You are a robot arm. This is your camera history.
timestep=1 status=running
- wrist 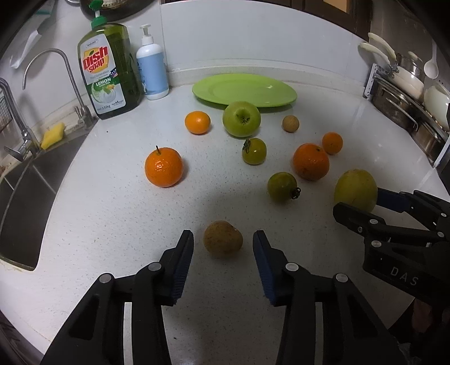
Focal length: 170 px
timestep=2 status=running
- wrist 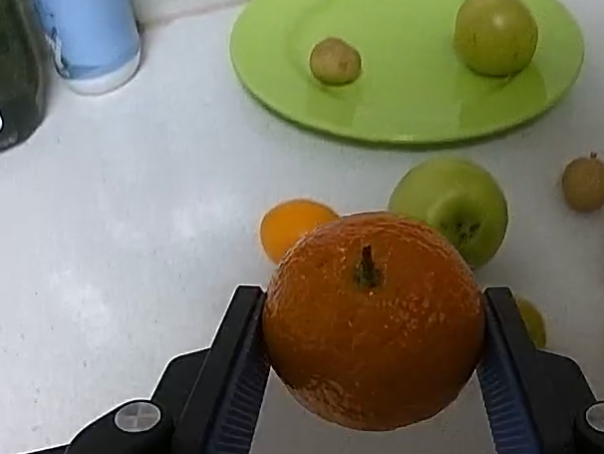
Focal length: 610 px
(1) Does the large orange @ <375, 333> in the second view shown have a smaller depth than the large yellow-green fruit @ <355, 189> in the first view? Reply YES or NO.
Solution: YES.
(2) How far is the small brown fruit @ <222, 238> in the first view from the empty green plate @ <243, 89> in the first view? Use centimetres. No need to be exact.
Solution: 34
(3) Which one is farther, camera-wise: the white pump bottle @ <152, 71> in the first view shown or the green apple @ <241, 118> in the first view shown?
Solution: white pump bottle
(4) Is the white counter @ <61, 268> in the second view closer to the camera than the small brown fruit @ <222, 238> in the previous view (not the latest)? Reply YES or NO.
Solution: NO.
